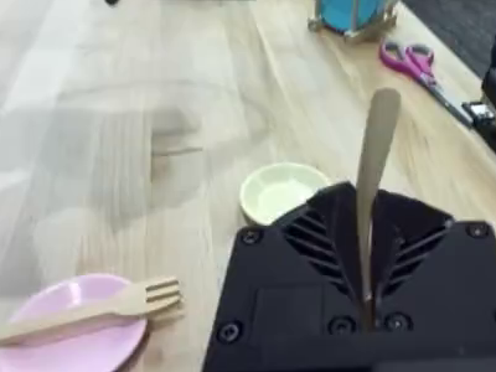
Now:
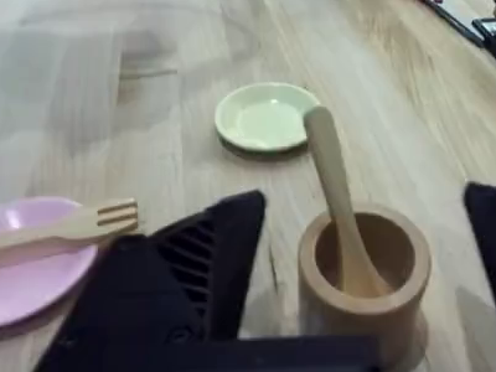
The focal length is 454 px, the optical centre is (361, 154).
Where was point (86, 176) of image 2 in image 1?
[127, 252]
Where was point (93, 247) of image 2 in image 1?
[143, 321]
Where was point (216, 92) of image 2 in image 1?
[238, 170]
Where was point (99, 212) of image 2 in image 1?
[147, 290]
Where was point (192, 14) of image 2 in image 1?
[213, 92]
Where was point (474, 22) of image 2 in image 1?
[463, 105]
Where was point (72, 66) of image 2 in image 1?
[108, 143]
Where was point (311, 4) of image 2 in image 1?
[319, 83]
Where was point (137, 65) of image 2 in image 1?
[166, 142]
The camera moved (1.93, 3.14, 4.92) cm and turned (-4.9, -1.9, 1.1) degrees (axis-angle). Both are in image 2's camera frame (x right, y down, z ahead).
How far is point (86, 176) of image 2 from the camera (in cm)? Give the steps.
Match in image 1: (127, 252)
Lens distortion: small
Corrected for the turn = (127, 252) rotated by (4.9, 1.9, -1.1) degrees = (151, 215)
Shift in x = 151 - 86 = 65 px
Pixels from centre = 151 - 361 = -210 px
Depth = (focal length × move right - pixels from centre × move ahead) / shift = (454 × 1.93 - (-210) × 4.92) / 65 = (876.22 - (-1033.2)) / 65 = 1909.42 / 65 = 29.4 cm
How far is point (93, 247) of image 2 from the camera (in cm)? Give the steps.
Match in image 1: (143, 321)
Lens distortion: small
Corrected for the turn = (143, 321) rotated by (4.9, 1.9, -1.1) degrees = (170, 280)
Shift in x = 170 - 93 = 77 px
Pixels from centre = 170 - 361 = -191 px
Depth = (focal length × move right - pixels from centre × move ahead) / shift = (454 × 1.93 - (-191) × 4.92) / 77 = (876.22 - (-939.72)) / 77 = 1815.94 / 77 = 23.6 cm
